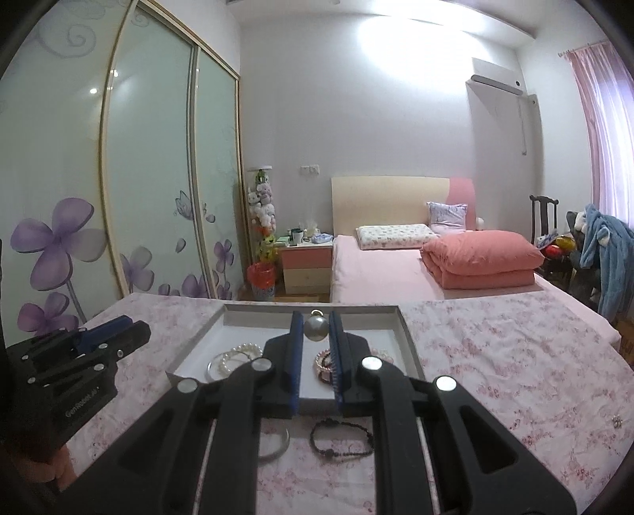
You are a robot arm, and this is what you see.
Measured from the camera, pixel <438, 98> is 190 centimeters away.
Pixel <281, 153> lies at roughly 223 centimeters from the camera.
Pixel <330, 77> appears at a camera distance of 196 centimeters.
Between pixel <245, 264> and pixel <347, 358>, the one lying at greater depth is pixel <245, 264>.
